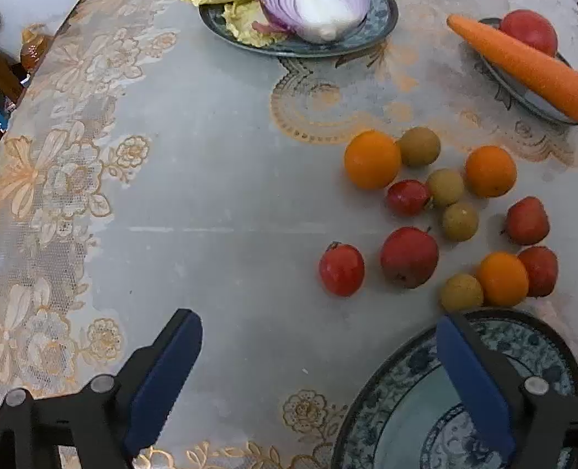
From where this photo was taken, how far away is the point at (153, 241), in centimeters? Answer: Maybe 19.3 cm.
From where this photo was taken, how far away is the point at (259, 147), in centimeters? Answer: Maybe 21.4 cm.
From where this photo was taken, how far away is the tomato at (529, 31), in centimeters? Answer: Maybe 21.2 cm.
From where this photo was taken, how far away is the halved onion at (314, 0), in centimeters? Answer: Maybe 20.3 cm.
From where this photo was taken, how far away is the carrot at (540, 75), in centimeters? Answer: Maybe 19.6 cm.
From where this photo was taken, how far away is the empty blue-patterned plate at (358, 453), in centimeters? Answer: Maybe 14.6 cm.
